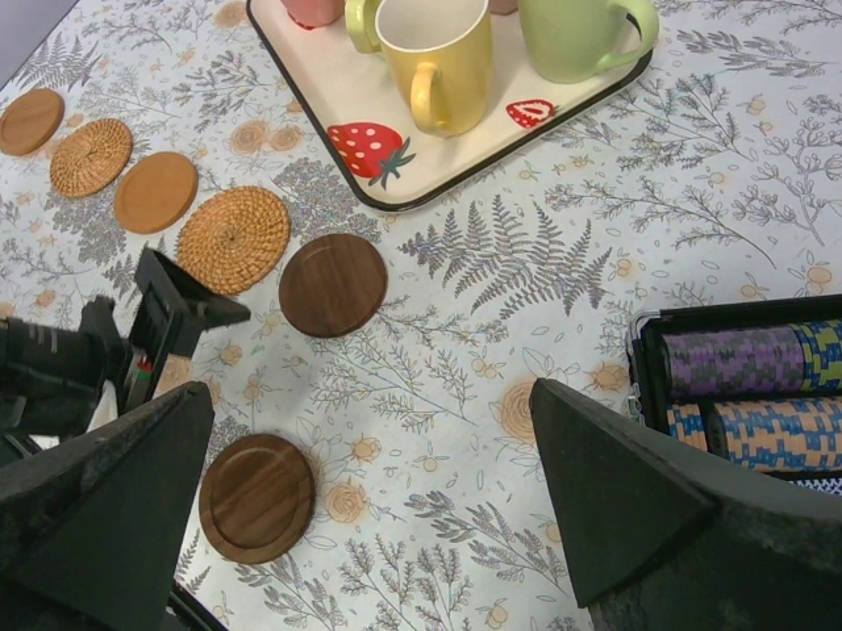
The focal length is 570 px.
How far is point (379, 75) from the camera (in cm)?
52.6
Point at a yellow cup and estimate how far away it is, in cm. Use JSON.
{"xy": [420, 26], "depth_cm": 41.9}
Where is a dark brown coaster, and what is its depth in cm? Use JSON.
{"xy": [258, 483], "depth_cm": 41.0}
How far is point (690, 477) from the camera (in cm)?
8.1
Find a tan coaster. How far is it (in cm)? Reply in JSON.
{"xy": [234, 235], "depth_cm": 50.0}
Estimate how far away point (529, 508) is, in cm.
36.1
